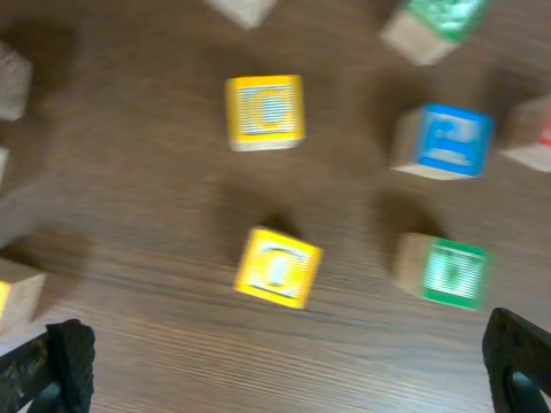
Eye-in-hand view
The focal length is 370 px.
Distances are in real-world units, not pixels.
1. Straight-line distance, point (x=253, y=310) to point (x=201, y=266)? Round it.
The distance is about 4cm.
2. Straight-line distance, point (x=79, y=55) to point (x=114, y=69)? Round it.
The distance is about 2cm.
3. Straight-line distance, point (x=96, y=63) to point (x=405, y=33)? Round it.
The distance is about 16cm.
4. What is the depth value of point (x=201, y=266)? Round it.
20cm from the camera.
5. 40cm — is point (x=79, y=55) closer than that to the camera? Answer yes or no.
yes
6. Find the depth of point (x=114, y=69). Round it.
That's 20cm.
